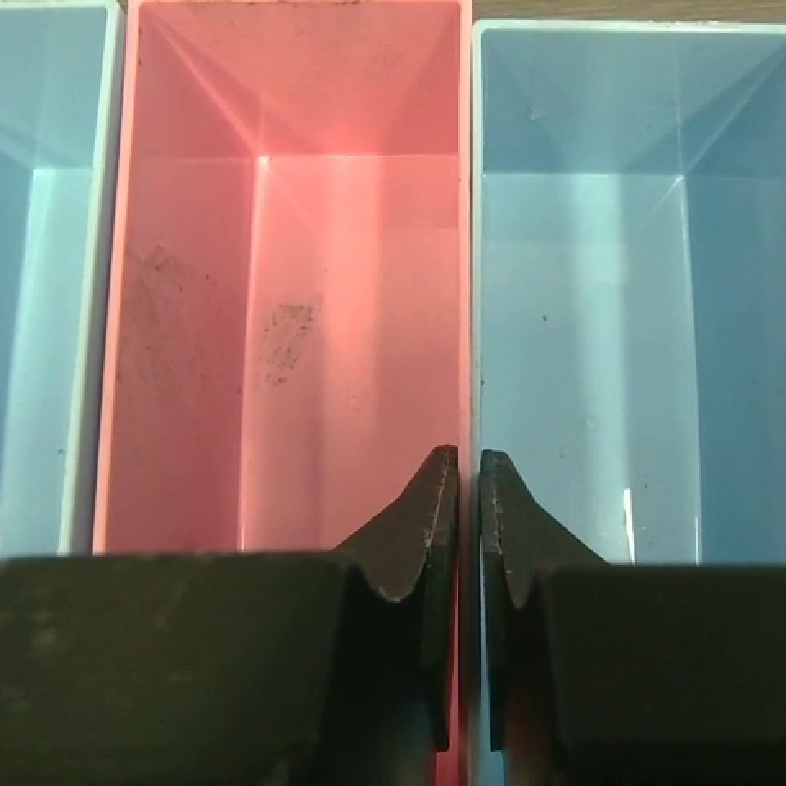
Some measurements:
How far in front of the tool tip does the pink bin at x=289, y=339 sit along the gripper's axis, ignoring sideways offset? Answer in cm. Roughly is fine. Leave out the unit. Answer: 6
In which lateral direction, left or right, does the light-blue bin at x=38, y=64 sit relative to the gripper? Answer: left
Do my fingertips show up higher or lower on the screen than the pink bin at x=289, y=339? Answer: lower
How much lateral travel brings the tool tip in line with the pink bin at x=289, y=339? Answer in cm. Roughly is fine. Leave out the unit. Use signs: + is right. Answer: -6
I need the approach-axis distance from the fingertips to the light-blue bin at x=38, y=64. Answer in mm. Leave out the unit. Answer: 94
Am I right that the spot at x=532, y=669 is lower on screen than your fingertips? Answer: yes
